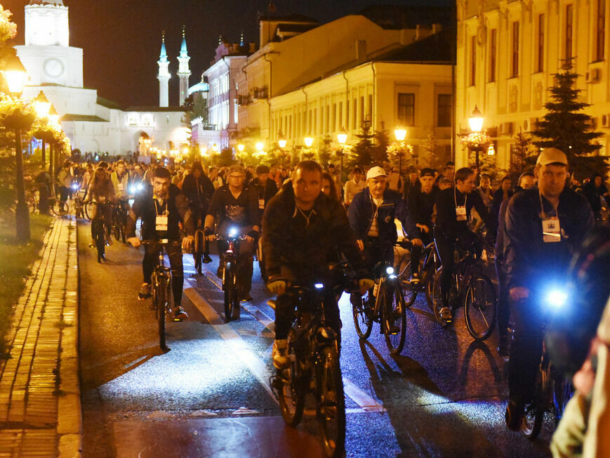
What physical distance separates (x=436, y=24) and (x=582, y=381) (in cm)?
5987

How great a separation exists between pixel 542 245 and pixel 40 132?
28509mm

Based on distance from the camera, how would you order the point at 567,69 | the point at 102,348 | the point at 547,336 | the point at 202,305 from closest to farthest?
the point at 547,336 → the point at 102,348 → the point at 202,305 → the point at 567,69

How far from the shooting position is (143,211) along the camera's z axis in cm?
1034

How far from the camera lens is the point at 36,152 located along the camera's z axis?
34535 mm

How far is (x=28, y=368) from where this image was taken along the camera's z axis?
8.03 m

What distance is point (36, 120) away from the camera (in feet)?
74.3

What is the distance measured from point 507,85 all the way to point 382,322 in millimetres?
25394

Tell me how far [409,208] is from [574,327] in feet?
26.3

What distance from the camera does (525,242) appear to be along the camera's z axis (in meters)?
6.33

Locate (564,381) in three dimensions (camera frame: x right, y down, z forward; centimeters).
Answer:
(155, 91, 568)

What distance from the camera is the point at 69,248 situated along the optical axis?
69.2ft

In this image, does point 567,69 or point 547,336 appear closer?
point 547,336

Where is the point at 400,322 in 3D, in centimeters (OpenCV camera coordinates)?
(92, 90, 919)

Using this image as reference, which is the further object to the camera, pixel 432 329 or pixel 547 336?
pixel 432 329

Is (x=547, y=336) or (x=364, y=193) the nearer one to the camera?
(x=547, y=336)

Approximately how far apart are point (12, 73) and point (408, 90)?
31088 millimetres

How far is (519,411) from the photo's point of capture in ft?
20.4

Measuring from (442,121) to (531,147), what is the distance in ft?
68.8

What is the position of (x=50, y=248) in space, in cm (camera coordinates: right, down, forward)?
(-562, 43, 2094)

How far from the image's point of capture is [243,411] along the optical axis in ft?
22.7

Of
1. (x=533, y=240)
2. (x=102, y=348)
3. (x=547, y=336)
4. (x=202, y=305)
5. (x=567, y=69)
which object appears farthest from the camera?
(x=567, y=69)

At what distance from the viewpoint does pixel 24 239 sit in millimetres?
20534
